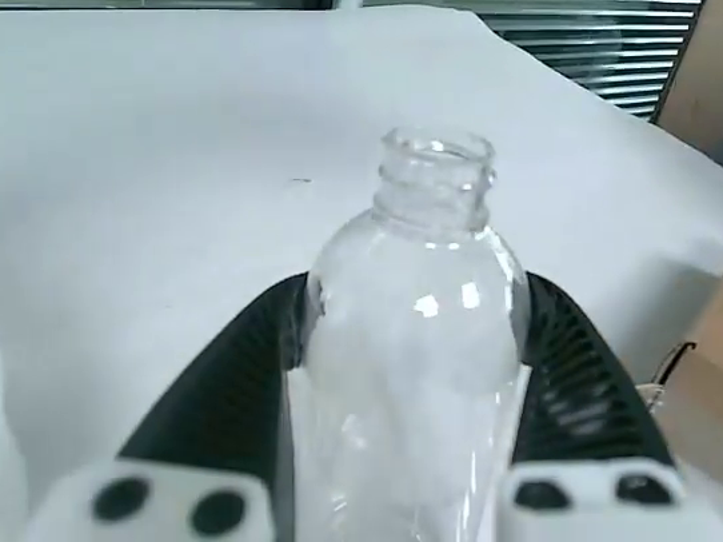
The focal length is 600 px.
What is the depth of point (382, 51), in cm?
56.3
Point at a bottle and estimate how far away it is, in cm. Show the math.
Position in the image: (418, 291)
Edges: (303, 331), (521, 344)
Span in the image = √((521 − 303)² + (344 − 331)²) = 218 px
True span ≈ 4.5 cm
Distance from the camera = focal length × true span ÷ span in the image = 600 × 4.5 ÷ 218 = 12.4 cm
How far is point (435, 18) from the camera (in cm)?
66.8
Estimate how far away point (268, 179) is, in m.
0.365
